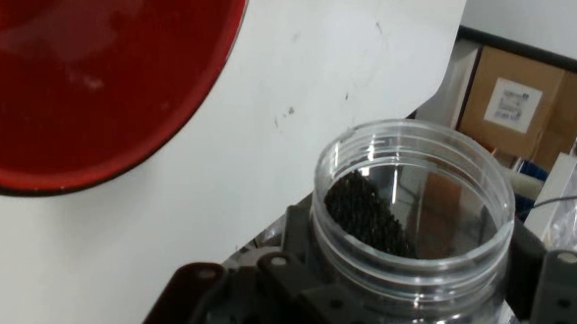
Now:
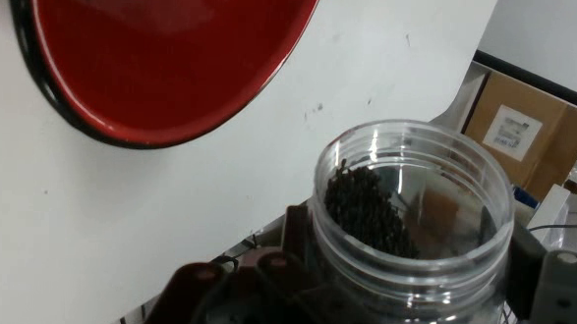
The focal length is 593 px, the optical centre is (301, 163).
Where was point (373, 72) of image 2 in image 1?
[345, 66]
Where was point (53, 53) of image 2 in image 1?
out of view
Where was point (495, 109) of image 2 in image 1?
[493, 82]
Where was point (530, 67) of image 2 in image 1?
[521, 37]
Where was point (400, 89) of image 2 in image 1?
[379, 80]
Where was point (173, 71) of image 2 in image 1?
[94, 101]
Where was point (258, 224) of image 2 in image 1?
[241, 239]
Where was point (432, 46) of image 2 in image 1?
[409, 31]
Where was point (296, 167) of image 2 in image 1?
[274, 175]
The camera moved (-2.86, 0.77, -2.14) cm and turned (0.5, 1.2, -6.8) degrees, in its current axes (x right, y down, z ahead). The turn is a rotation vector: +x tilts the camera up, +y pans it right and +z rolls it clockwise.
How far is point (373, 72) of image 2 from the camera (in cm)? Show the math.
Same point in image 1: (345, 66)
Lens distortion: small
Without the rotation = (345, 66) rotated by (-0.5, -1.2, 6.8) degrees = (343, 77)
Parallax in x = 343 − 373 = -30 px
Pixels from centre = 343 − 301 = 42 px
Depth = (focal length × move right − pixels from centre × move ahead) / parallax = (593 × (-2.86) − 42 × (-2.14)) / (-30) = (-1695.98 − (-89.88)) / (-30) = -1606.1 / (-30) = 53.5 cm
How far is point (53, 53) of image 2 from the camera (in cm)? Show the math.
Same point in image 1: out of view, so can't triangulate
Estimated depth ≈ 17.3 cm
